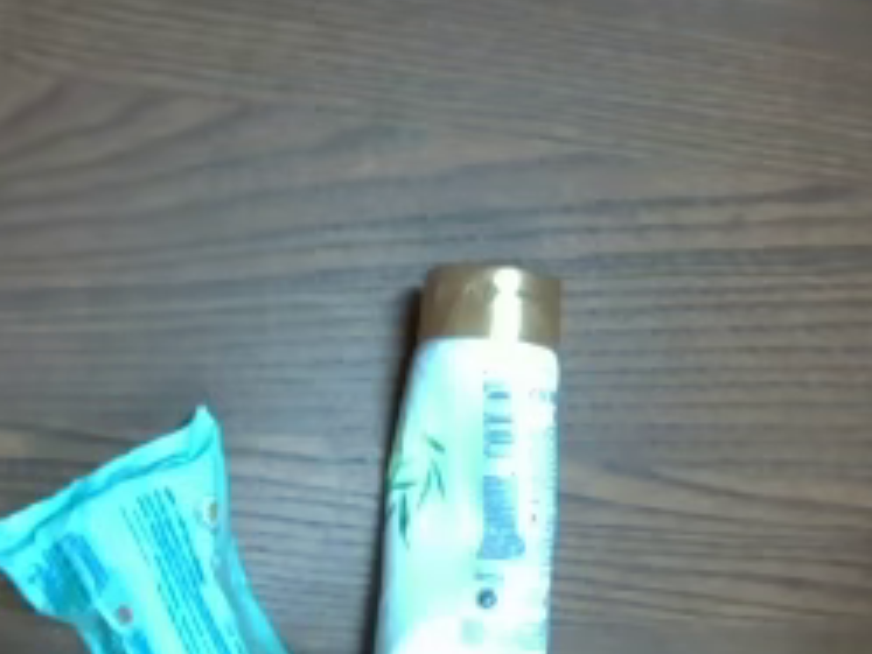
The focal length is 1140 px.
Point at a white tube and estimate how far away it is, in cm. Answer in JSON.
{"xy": [471, 526], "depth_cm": 36.5}
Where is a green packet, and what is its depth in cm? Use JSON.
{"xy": [120, 554], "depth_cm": 35.1}
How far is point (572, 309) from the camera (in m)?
0.426
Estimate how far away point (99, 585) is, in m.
0.349
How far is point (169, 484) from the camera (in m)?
0.357
